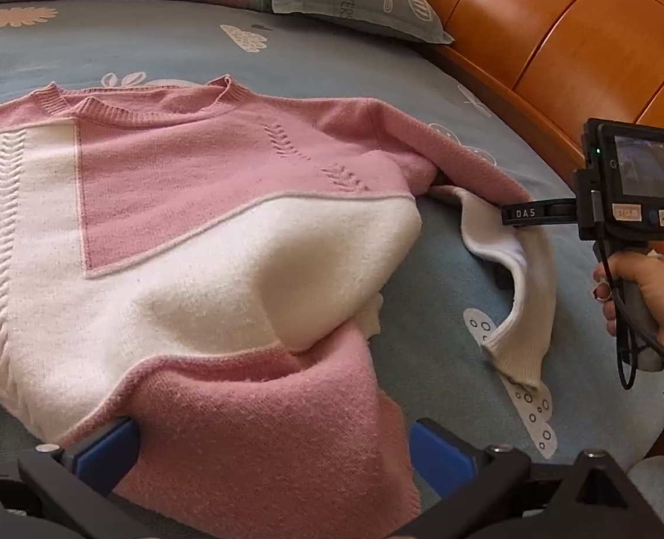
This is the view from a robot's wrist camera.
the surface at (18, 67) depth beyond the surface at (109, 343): 0.214 metres
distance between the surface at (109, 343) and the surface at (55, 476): 0.090 metres
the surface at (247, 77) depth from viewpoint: 0.499 metres
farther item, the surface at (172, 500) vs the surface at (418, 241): the surface at (418, 241)
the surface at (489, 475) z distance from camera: 0.082 metres
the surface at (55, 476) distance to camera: 0.069 metres
